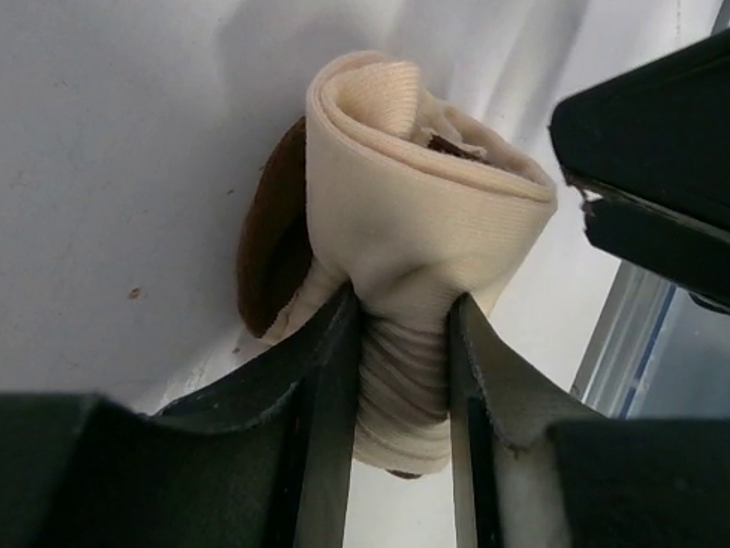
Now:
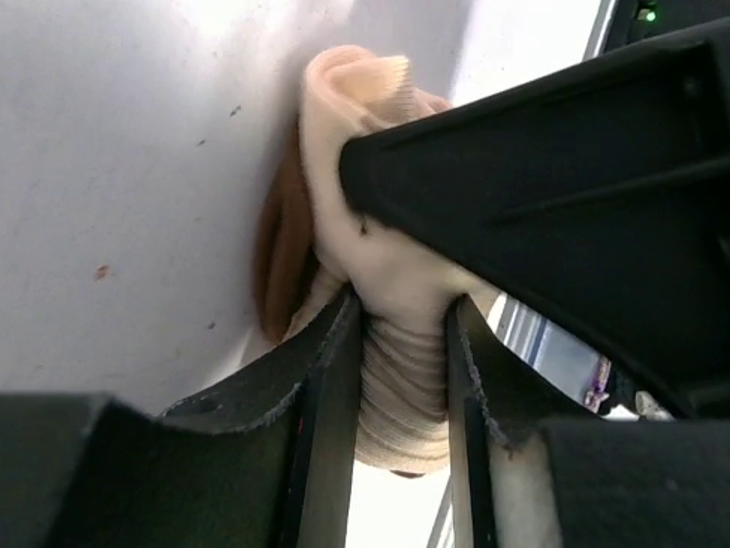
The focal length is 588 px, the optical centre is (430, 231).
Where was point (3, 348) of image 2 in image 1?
[48, 344]
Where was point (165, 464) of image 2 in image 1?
on the gripper
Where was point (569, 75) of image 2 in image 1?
moved
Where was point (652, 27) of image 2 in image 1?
out of view
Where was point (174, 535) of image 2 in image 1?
on the gripper
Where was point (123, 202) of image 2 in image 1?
[155, 237]
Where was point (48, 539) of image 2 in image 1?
on the gripper
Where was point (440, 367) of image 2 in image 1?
moved
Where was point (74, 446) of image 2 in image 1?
on the gripper
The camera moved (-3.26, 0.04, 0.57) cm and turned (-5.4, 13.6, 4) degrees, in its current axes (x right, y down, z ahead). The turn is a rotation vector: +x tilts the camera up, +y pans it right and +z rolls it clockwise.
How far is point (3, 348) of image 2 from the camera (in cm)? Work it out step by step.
Same point in image 1: (48, 344)
Lens distortion: small
Corrected for the turn = (48, 344) rotated by (5.4, -13.6, -4) degrees = (-172, 342)
Parallax in x = -172 - 3 = -175 px
Pixels from centre = -172 - 430 = -602 px
Depth = (focal length * move right - pixels from centre * move ahead) / parallax = (588 * (-3.26) - (-602) * 0.57) / (-175) = (-1916.88 - (-343.14)) / (-175) = -1573.74 / (-175) = 9.0 cm
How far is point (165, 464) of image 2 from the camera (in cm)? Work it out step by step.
Same point in image 1: it moves with the camera, so can't triangulate
Depth ~ 4.5 cm
